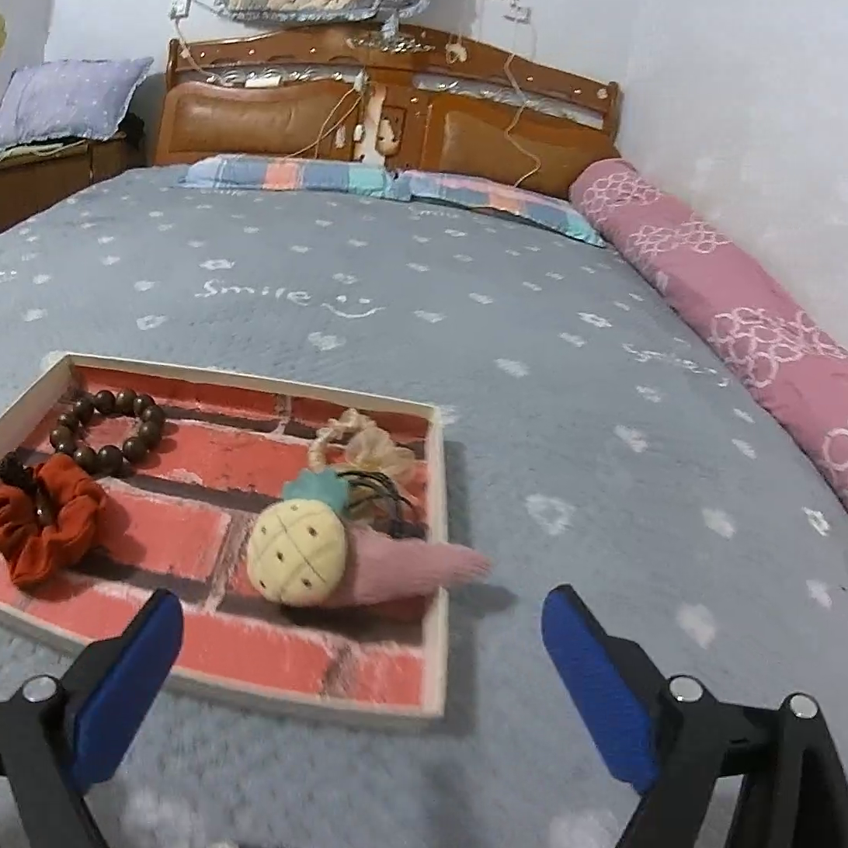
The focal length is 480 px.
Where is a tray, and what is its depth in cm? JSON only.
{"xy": [175, 525], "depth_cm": 28.5}
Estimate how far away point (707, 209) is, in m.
0.93
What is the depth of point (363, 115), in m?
1.40
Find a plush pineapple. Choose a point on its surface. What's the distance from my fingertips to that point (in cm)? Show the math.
Where the fingertips would meet: pixel (364, 587), depth ≈ 12.9 cm
Plush pineapple: pixel (296, 549), depth ≈ 22.9 cm
Forward = object depth - fingertip depth = 22.9 - 12.9 = 10.0 cm
Right of the fingertips ≈ -3.2 cm
Down from the fingertips ≈ 0.9 cm
Distance = √(forward² + right² + down²) = √(10.0² + (-3.2)² + 0.9²) = 10.5 cm
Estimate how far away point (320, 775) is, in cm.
18.6
